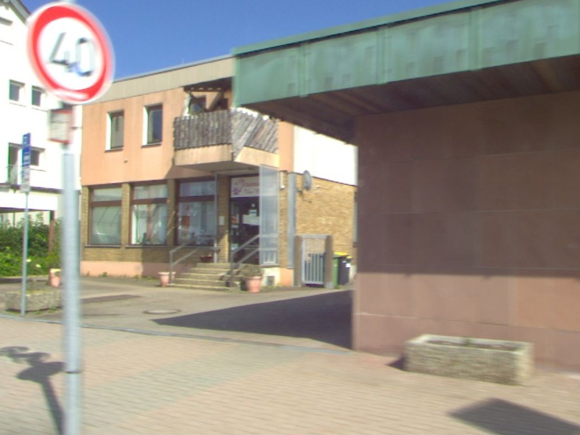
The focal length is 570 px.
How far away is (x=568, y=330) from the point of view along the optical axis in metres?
5.78

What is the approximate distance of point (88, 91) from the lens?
3793mm

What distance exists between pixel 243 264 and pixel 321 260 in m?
2.46

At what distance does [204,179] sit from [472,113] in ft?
49.3

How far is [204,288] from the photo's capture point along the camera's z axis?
16842 mm

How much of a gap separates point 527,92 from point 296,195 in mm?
12562

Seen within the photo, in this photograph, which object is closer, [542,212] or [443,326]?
[542,212]

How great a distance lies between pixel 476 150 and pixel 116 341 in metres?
5.58

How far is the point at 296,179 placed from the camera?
18536mm

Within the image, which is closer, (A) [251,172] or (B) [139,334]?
(B) [139,334]

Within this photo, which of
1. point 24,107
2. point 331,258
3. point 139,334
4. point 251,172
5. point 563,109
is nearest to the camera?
point 563,109

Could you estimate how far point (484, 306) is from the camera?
20.6ft

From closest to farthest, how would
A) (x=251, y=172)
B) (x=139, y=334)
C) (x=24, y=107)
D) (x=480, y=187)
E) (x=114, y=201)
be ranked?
(x=480, y=187) < (x=139, y=334) < (x=251, y=172) < (x=114, y=201) < (x=24, y=107)

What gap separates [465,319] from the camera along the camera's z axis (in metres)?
6.36

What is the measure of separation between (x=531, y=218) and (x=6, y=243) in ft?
75.8

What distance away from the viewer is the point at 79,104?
12.2 ft

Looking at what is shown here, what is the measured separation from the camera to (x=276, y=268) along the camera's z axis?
714 inches

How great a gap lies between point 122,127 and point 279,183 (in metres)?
10.3

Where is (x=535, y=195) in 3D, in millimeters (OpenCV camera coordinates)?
(2646, -233, 6027)

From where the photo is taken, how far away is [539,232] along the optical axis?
5984 mm

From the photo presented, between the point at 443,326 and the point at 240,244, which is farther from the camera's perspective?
the point at 240,244

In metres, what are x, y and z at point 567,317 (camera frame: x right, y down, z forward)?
(2.90, 1.00, 5.79)

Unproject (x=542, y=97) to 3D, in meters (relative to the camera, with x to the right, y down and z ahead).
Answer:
(2.71, -1.23, 6.00)
